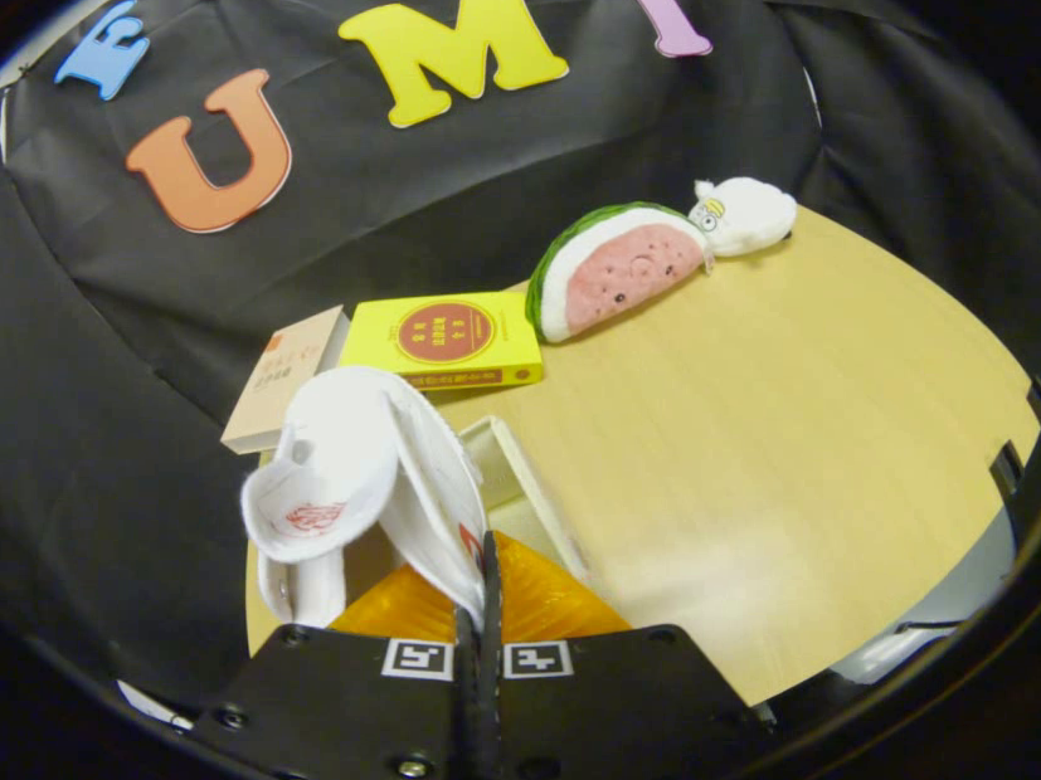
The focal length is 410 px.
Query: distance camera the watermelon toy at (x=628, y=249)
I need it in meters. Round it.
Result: I'd estimate 0.51 meters.
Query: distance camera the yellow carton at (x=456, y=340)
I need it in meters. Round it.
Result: I'd estimate 0.54 meters.
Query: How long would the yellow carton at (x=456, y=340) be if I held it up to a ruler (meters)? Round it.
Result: 0.26 meters end to end.
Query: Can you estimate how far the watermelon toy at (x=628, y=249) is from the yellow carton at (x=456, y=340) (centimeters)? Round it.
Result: Around 27 centimeters.
